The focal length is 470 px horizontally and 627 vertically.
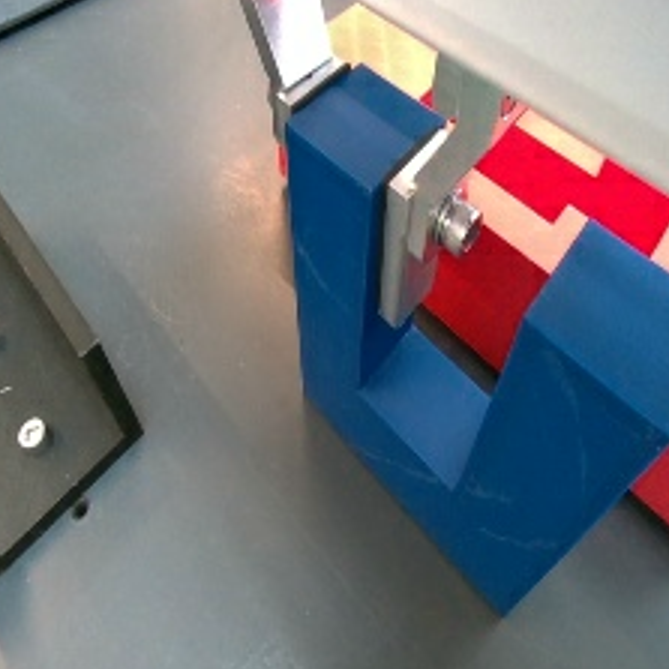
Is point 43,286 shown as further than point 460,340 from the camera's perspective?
No

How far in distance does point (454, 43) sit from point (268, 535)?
0.141 meters

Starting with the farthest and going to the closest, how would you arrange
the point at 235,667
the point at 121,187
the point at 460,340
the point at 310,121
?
1. the point at 121,187
2. the point at 460,340
3. the point at 235,667
4. the point at 310,121

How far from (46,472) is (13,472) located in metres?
0.012

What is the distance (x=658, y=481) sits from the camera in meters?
0.165

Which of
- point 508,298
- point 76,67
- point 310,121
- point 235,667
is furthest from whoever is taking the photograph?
point 76,67

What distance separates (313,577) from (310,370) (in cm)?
5.8

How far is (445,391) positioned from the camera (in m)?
0.169

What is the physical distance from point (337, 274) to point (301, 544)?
80 millimetres

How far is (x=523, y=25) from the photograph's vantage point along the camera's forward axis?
2.61 inches

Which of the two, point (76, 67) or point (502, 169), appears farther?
point (76, 67)

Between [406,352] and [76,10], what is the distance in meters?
0.327

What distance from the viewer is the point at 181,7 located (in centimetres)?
34.7

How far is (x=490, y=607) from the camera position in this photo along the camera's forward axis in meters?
0.163

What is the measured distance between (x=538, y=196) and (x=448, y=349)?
0.073 metres

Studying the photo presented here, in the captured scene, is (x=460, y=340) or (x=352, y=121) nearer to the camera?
(x=352, y=121)

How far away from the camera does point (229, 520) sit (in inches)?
6.93

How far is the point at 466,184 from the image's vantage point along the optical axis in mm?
179

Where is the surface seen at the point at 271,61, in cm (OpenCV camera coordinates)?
(-1.7, -5.5, 12.8)

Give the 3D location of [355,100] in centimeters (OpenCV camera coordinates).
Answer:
(0.6, -4.9, 13.2)

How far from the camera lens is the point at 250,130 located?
0.283 meters

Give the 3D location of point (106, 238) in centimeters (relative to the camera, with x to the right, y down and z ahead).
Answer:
(-11.8, -3.7, 24.1)

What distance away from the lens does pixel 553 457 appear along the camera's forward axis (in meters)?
0.107
